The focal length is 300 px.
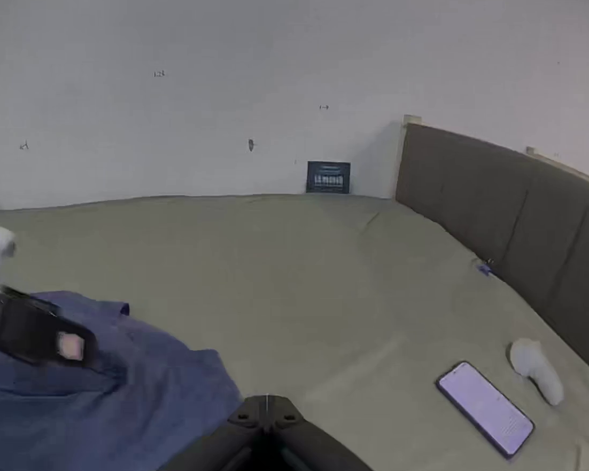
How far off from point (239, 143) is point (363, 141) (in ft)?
1.595

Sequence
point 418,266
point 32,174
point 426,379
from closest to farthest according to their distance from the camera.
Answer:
point 426,379 → point 418,266 → point 32,174

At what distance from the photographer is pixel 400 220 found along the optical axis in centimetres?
89.2

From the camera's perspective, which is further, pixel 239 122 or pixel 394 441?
pixel 239 122

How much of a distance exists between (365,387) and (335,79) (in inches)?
41.34

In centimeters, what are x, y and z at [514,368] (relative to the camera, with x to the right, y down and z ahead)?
(36.7, 20.4, 38.2)

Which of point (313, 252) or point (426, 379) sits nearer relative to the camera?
point (426, 379)

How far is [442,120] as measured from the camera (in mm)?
1174

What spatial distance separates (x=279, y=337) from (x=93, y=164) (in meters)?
1.045

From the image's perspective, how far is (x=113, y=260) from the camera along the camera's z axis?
61.5cm

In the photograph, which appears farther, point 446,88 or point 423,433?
point 446,88

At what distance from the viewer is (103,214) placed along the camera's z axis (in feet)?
2.893

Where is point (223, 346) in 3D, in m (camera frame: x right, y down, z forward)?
(-0.104, 0.162, 0.416)

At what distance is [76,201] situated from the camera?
40.96 inches

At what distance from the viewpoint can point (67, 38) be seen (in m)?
0.782

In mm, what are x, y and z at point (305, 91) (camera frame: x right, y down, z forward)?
(47, -538, 1057)

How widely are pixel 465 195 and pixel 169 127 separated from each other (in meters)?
1.002

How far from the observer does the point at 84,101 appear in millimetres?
905

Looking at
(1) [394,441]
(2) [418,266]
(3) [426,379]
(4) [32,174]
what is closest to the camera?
(1) [394,441]

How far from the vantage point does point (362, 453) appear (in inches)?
11.04

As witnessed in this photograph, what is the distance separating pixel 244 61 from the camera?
97.6cm

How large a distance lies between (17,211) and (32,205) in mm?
79

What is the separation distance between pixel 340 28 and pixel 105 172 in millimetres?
1053
